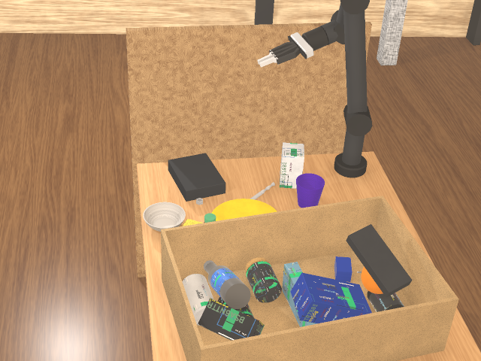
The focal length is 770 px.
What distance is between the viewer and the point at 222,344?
62.64 inches

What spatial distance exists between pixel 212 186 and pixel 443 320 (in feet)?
2.641

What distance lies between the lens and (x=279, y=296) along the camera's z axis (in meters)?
1.951

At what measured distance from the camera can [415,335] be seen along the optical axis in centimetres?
176.4

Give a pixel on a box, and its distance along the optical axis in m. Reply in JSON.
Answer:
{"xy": [291, 164], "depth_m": 2.287}

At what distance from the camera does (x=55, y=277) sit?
297.3cm

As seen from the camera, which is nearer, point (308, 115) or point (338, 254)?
point (338, 254)

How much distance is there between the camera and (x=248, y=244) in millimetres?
1989

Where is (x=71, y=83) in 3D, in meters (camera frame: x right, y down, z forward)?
(-0.927, -0.531, 4.218)

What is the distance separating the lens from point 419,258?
73.55 inches

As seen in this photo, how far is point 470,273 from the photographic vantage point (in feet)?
10.157

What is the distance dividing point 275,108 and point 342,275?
32.39 inches

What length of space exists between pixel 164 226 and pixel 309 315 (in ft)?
1.951

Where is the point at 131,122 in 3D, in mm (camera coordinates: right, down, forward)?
(-365, -196, 2580)

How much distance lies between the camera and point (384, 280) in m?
1.790

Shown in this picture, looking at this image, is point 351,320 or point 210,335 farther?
point 210,335

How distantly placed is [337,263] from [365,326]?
338 millimetres

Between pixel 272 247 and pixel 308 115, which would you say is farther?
pixel 308 115

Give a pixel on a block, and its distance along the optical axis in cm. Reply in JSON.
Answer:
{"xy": [343, 268], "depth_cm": 199.7}
